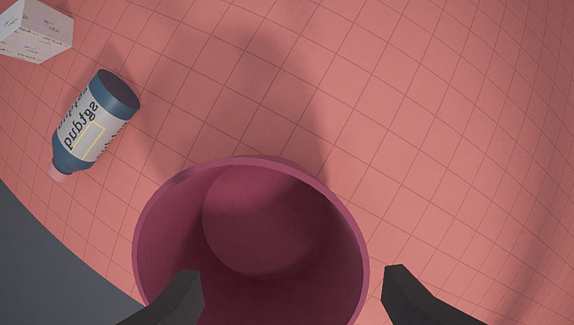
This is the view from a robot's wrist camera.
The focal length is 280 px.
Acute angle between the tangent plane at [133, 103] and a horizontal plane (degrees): 90
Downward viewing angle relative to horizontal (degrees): 86
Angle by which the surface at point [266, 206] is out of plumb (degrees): 90
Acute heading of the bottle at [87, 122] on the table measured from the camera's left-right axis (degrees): 42
